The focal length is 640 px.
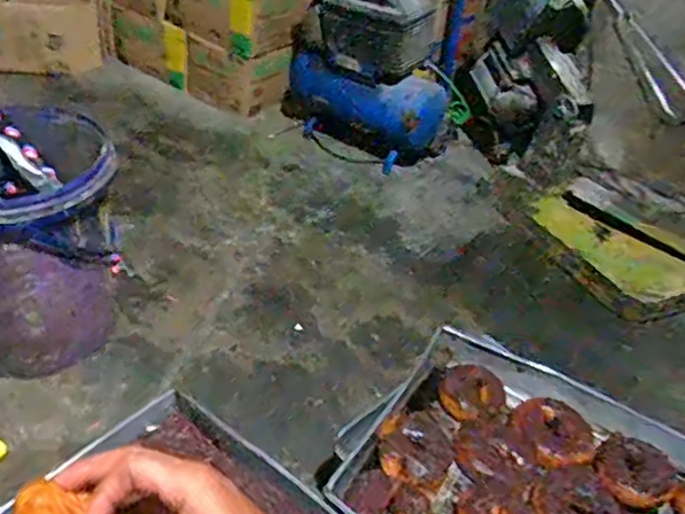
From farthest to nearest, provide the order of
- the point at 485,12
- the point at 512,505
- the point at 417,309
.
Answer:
the point at 485,12 > the point at 417,309 > the point at 512,505

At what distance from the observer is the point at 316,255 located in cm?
152.8

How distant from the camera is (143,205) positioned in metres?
1.629

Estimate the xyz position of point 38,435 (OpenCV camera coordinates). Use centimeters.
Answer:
(-49.9, 29.2, 103.0)

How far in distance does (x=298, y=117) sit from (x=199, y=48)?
43.2cm

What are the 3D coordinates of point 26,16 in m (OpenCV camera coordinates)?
(-1.105, -0.841, 2.079)

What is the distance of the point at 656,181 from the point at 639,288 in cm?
46.6

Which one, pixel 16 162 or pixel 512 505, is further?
pixel 16 162

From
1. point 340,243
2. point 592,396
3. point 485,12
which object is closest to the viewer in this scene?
point 592,396

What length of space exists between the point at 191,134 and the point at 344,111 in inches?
19.56

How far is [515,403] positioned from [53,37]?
2019 mm

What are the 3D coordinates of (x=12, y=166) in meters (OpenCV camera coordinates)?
(-0.546, -0.148, 0.997)

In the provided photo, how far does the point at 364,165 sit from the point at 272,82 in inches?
16.78

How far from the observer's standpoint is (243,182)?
5.684 feet

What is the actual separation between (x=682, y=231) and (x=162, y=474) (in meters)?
1.661

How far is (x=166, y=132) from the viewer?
1972mm

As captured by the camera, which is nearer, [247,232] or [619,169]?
[247,232]

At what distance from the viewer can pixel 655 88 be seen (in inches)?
56.20

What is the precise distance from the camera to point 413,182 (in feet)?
5.970

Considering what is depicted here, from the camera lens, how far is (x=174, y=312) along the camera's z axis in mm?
1268

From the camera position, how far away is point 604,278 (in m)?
1.523

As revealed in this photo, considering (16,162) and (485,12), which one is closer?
(16,162)

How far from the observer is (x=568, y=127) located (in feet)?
5.628
